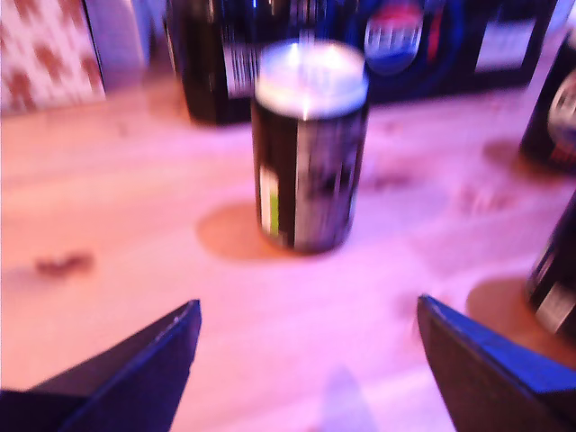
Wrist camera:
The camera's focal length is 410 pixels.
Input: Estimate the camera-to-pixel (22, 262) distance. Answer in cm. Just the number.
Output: 25.8
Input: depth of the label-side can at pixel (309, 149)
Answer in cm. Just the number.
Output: 21.0
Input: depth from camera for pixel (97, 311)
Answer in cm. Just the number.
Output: 23.0
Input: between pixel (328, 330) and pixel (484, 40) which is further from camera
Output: pixel (484, 40)
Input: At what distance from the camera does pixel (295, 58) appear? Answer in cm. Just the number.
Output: 21.5
